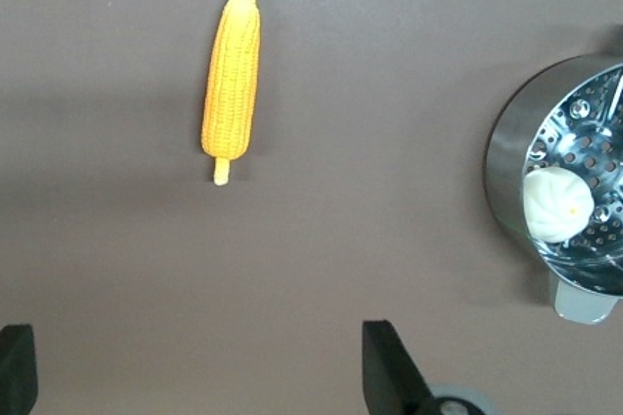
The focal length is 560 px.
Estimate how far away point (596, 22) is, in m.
0.57
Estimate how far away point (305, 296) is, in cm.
62.2
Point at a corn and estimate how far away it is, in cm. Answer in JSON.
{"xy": [226, 118], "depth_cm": 54.7}
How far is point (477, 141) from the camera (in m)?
0.59
